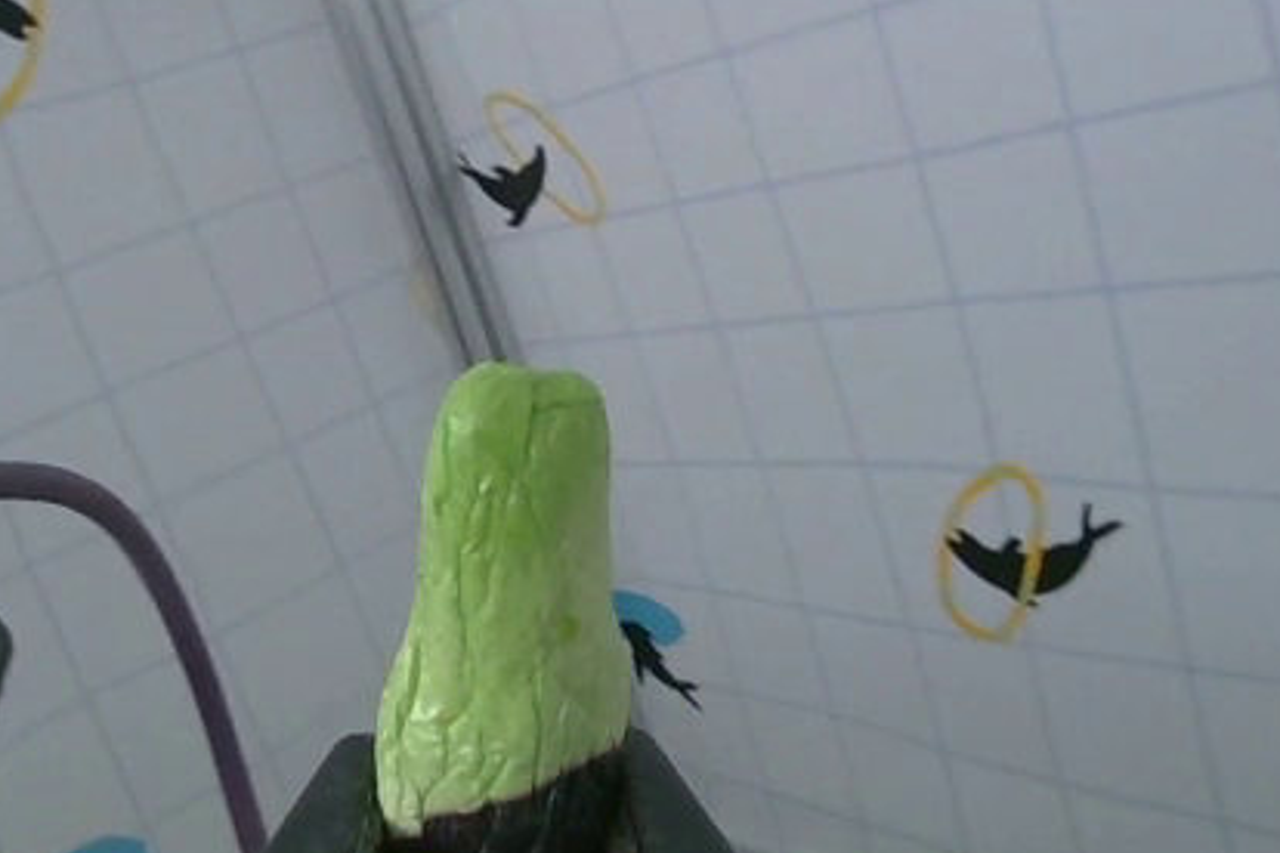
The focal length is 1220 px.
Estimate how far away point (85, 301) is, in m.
0.690
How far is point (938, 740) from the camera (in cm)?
67.6
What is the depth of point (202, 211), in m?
0.734
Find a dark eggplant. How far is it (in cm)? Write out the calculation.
Pixel: (499, 601)
Edge pixels: (379, 727), (623, 737)
Size in the image = √((623 - 379)² + (737 - 727)²) = 244 px
Real size ≈ 1.6 cm
Depth = focal length · real size / size in the image = 1220 · 1.6 / 244 = 8.0 cm
